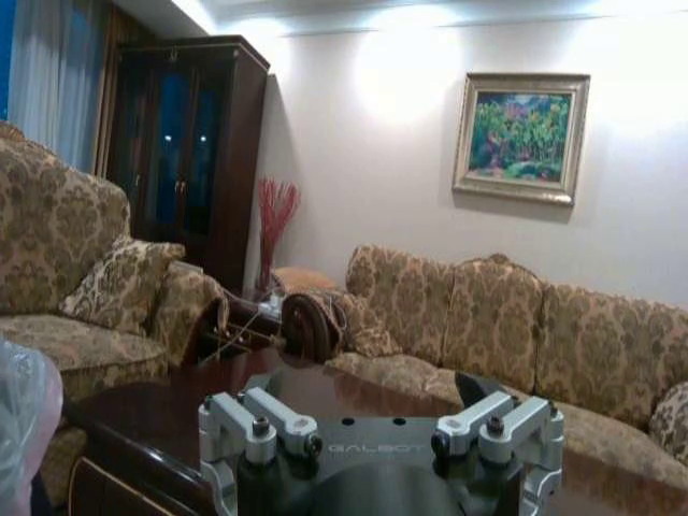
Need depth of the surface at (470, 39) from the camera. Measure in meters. 2.603m
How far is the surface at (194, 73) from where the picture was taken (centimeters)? 309.1cm
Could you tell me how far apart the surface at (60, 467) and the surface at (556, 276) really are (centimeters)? 270.3cm
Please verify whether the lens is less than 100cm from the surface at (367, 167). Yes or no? no
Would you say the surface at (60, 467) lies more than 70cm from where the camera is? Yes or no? yes
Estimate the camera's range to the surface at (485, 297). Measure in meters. 2.215m
